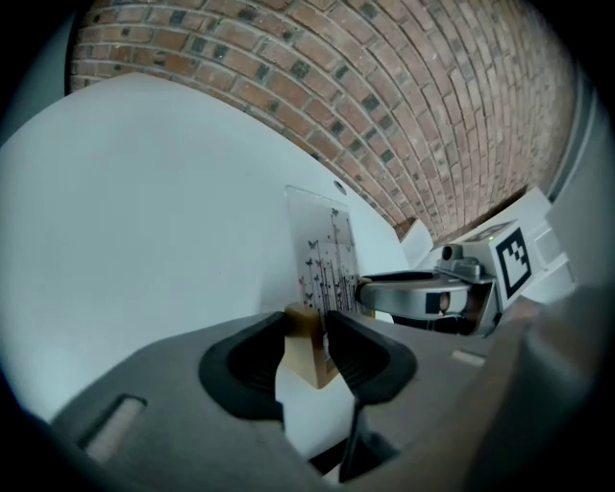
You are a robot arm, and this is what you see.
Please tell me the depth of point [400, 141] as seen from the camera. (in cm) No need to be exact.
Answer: Point [400, 141] sits about 37 centimetres away.
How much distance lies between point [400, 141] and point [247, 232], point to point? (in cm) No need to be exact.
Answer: They're about 54 centimetres apart.
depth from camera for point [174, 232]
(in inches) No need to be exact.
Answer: Close to 4 inches.
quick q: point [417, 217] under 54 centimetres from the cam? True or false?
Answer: false
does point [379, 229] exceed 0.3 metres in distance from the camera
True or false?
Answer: true
